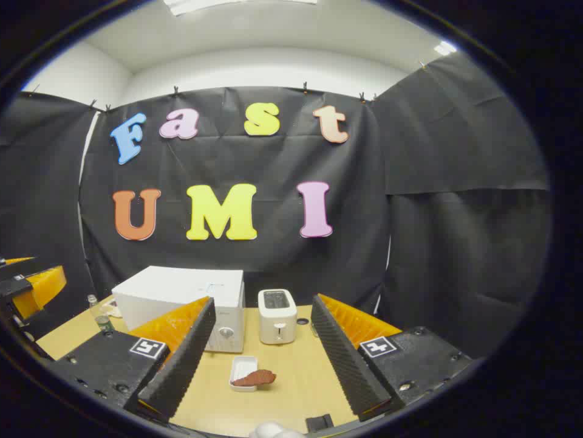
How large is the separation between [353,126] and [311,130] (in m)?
0.282

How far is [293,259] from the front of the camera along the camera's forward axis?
966 millimetres

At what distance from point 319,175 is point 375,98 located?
0.749 metres

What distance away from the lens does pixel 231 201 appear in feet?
3.031

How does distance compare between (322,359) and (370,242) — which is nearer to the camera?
(322,359)

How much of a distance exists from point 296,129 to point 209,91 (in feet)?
1.969

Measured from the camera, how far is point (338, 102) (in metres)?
1.023

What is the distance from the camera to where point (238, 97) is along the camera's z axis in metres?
0.899

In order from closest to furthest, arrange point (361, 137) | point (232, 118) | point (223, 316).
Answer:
point (223, 316) → point (232, 118) → point (361, 137)

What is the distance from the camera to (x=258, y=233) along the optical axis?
3.077 feet

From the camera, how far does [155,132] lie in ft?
2.600

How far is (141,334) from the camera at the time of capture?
0.063 metres

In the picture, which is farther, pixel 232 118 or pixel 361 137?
pixel 361 137

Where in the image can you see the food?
[255, 377]

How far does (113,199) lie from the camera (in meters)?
0.732

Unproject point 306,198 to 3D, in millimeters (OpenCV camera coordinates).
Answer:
(80, -116, 976)

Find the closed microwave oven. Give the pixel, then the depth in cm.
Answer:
(181, 298), 42.3 cm

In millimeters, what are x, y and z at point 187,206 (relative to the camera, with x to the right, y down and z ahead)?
(-509, -74, 864)

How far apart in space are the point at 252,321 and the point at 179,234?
0.591 meters
